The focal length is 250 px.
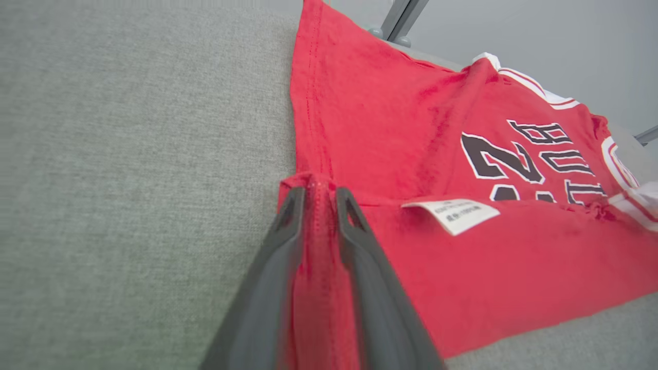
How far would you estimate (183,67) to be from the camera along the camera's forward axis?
15.4cm

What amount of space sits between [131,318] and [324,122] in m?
0.132

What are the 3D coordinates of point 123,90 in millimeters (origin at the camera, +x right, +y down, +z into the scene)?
(-111, -48, 133)

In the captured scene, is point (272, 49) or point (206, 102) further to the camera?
point (272, 49)

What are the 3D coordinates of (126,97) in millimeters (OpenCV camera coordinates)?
(-108, -43, 131)

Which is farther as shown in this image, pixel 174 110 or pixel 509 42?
pixel 509 42

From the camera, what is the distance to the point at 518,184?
0.188 metres

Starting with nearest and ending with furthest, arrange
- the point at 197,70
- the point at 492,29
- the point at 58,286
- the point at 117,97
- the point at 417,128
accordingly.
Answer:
the point at 58,286, the point at 117,97, the point at 197,70, the point at 417,128, the point at 492,29

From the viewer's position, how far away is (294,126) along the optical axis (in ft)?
0.490

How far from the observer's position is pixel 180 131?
0.130 meters

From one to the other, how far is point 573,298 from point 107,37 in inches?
13.15

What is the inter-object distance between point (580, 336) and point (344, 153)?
18.2cm

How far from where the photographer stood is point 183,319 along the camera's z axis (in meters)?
0.093

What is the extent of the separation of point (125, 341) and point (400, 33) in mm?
645

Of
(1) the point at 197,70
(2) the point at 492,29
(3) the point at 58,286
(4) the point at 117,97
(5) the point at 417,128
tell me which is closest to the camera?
(3) the point at 58,286

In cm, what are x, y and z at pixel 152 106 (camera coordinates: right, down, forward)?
(-9.4, -3.9, 13.3)

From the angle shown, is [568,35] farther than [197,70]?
Yes

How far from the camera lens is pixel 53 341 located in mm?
78

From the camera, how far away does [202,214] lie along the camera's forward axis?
112 mm

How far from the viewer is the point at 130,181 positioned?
11.0 cm

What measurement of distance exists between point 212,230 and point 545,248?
203 millimetres

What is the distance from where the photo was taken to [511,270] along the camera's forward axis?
14.6cm

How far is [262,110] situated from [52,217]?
0.107 metres
